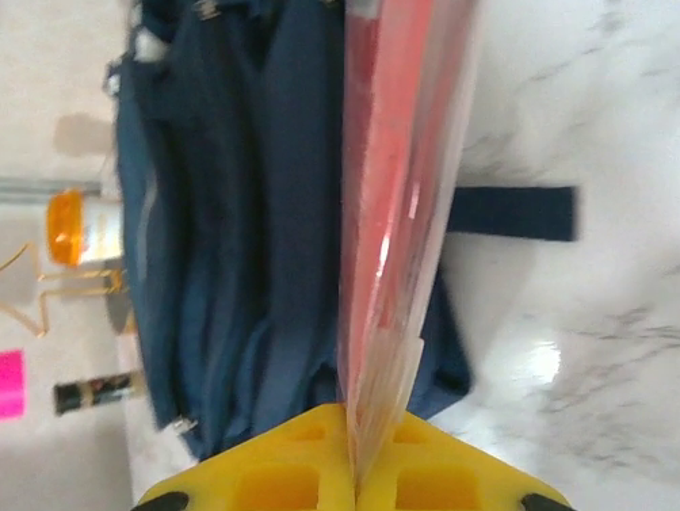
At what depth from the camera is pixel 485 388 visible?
26.7cm

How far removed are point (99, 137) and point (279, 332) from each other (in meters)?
0.71

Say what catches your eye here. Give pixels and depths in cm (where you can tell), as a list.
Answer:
- packet (402, 106)
- dark bag strap (511, 212): 24.3 cm

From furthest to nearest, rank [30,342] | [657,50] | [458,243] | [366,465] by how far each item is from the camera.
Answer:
[30,342], [458,243], [657,50], [366,465]

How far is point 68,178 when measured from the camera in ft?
3.06

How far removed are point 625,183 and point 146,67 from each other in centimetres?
24.0

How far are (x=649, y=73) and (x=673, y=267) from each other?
7.5 cm

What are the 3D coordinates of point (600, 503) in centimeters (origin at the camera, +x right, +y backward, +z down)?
(10.8, -22.0, 10.3)

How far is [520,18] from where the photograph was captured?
0.795 ft

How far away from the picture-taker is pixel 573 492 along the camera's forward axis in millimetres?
231

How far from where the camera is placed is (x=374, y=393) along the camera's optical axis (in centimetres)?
7.7

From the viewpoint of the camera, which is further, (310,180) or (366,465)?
(310,180)

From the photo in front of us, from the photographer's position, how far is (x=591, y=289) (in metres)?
0.22

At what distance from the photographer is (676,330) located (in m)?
0.19

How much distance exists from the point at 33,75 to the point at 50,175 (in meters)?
0.29

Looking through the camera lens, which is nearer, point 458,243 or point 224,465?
point 224,465

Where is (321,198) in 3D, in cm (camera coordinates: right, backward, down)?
(-0.8, -25.0, -2.7)

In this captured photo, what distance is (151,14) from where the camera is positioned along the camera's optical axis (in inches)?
13.16
